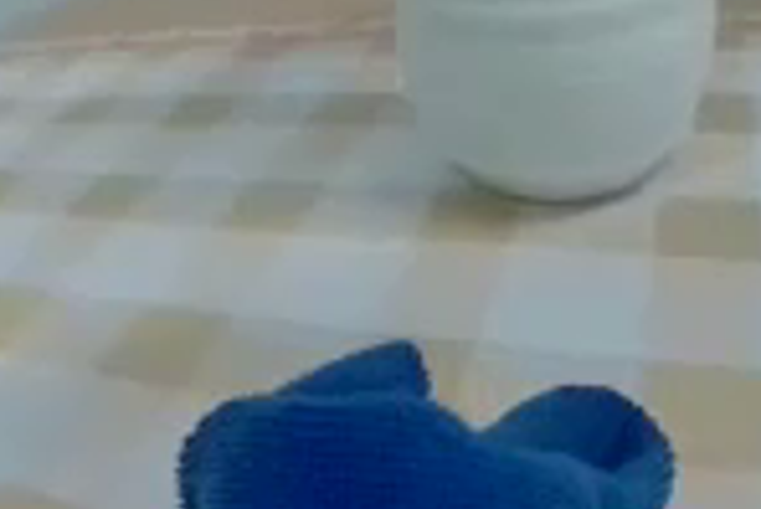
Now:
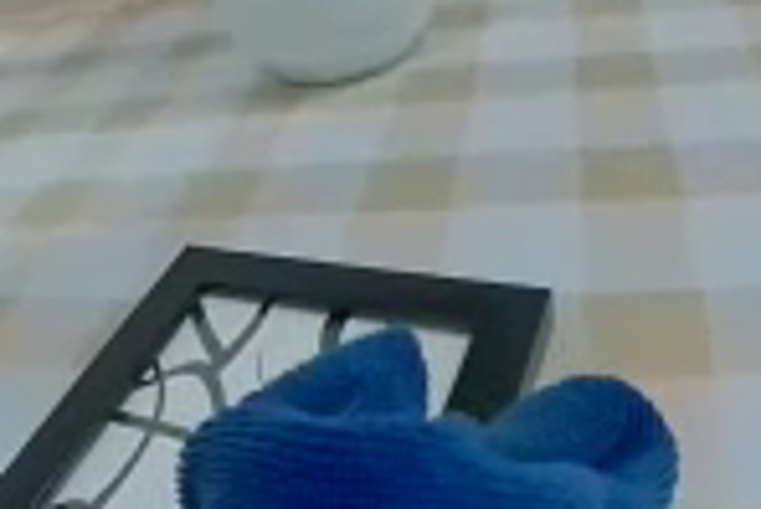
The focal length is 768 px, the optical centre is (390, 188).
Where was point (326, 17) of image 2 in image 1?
[563, 120]
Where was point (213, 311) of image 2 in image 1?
out of view
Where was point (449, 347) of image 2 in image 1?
out of view
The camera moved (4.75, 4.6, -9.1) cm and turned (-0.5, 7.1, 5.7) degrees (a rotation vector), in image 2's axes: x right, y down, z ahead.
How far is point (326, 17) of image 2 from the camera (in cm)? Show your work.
Same point in image 1: (563, 120)
Lens distortion: small
Corrected for the turn = (563, 120) rotated by (0.5, -7.1, -5.7) degrees = (458, 103)
Disparity in x = 458 - 326 = 132 px
Pixels from centre = 458 - 390 = 68 px
Depth = (focal length * move right - pixels from centre * move ahead) / disparity = (768 * 4.75 - 68 * (-9.1)) / 132 = (3648 - (-618.8)) / 132 = 4266.8 / 132 = 32.3 cm
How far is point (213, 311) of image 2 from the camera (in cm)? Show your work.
Same point in image 1: out of view, so can't triangulate
Depth by eye ≈ 21.7 cm
